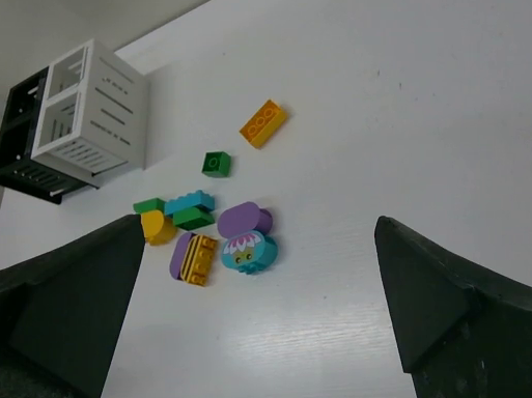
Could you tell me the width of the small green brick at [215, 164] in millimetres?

40 millimetres.

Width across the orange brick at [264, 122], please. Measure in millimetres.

38 millimetres.

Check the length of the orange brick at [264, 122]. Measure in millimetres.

66 millimetres.

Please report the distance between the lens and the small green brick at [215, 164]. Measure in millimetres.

576 millimetres.

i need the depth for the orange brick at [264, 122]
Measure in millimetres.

553 millimetres.

